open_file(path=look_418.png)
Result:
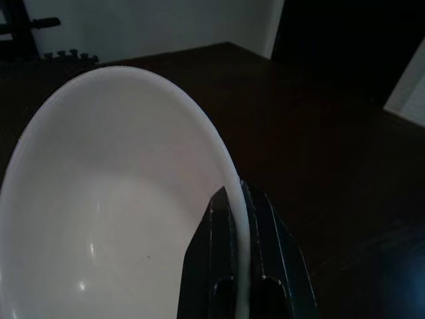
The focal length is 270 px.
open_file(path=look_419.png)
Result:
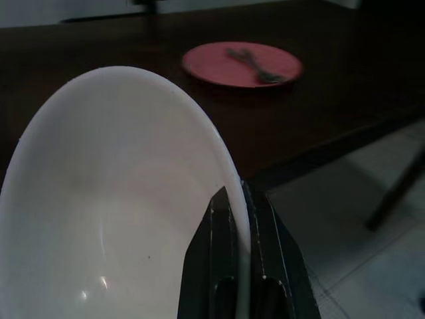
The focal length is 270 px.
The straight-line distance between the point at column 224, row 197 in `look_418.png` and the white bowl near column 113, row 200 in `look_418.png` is 83 mm.
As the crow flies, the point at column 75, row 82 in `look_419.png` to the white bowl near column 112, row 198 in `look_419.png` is 61 mm.
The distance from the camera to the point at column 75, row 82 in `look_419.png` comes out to 115 mm.
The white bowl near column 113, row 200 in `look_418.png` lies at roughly 144 mm from the camera.
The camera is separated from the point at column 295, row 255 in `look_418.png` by 69 mm.
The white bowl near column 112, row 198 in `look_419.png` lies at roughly 142 mm from the camera.
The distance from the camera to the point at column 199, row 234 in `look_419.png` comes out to 75 mm.
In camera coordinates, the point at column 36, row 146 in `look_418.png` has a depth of 134 mm.
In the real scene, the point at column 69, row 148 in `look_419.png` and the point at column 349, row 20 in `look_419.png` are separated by 877 mm, point to point.
